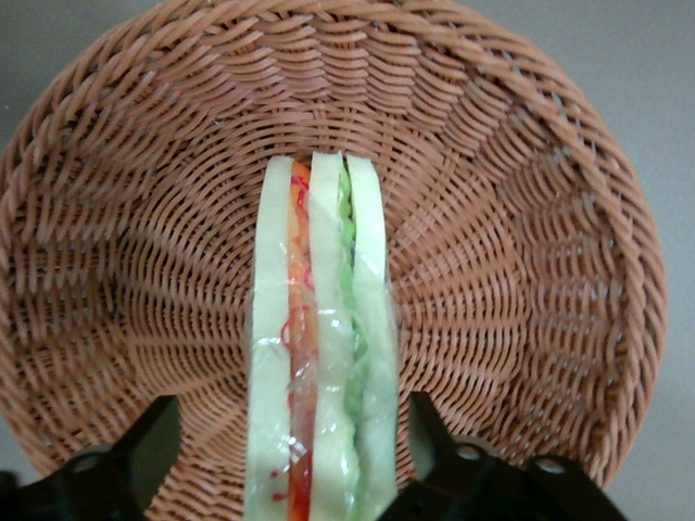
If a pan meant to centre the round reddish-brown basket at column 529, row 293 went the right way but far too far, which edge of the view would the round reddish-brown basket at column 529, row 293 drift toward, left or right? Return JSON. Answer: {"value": "left"}
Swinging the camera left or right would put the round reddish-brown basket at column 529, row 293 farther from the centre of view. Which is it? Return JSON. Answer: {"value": "left"}
